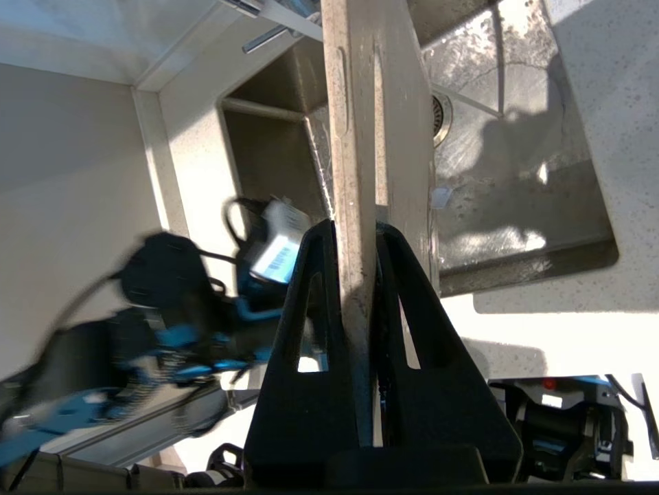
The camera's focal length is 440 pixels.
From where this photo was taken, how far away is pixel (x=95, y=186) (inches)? Pixel (x=95, y=186) sits about 29 inches away.
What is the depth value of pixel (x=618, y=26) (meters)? Close to 0.40 meters.
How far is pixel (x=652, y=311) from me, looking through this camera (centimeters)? Maybe 41 centimeters.
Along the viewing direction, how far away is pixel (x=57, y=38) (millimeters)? Somewhere near 606 millimeters.
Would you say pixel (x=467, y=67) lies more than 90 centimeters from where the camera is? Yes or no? no
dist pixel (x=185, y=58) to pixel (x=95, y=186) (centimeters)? About 27 centimeters.
